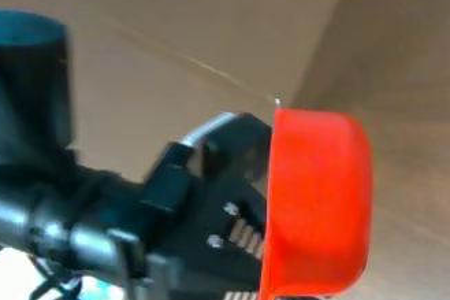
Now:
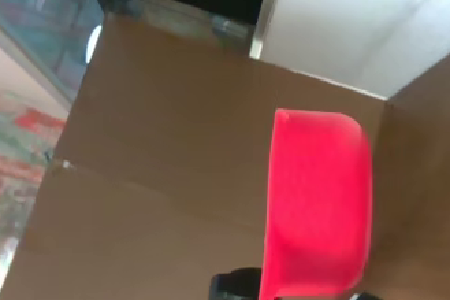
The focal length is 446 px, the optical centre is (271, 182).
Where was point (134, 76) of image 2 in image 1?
out of view
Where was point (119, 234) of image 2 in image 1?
out of view
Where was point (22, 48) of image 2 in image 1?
out of view
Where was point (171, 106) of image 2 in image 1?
out of view
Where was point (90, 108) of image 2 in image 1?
out of view
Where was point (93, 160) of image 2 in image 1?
out of view
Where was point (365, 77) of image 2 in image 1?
out of view
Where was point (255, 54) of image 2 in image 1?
out of view
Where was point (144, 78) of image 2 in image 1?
out of view
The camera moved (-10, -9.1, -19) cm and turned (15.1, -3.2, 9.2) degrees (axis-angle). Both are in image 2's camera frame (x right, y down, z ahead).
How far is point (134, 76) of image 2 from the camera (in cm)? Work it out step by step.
Match in image 1: out of view, so can't triangulate
Depth by eye ≈ 110.6 cm
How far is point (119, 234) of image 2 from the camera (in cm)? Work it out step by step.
Match in image 1: out of view, so can't triangulate
Depth by eye ≈ 104.8 cm
